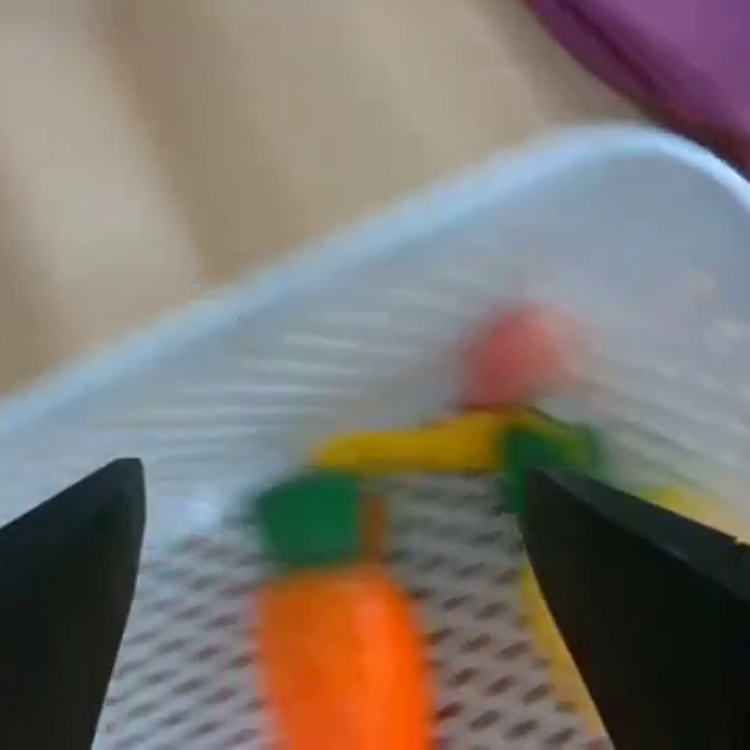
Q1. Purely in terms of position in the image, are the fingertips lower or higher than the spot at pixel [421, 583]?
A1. higher

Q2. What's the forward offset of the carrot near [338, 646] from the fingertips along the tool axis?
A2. about 31 mm

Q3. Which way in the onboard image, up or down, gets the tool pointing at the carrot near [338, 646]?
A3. down

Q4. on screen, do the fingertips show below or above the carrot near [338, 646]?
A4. above

